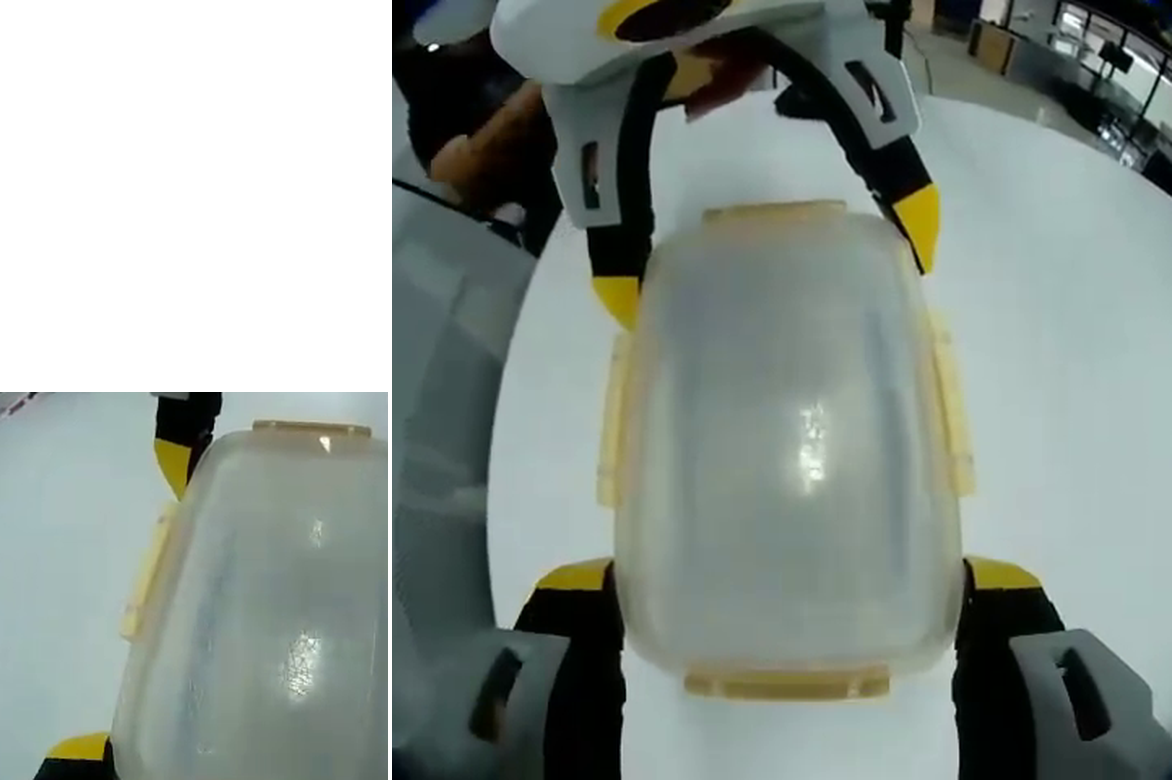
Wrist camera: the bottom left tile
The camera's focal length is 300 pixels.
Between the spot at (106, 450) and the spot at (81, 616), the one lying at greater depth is the spot at (106, 450).
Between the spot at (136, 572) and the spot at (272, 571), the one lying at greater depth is the spot at (136, 572).
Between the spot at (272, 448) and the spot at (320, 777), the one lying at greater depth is the spot at (272, 448).
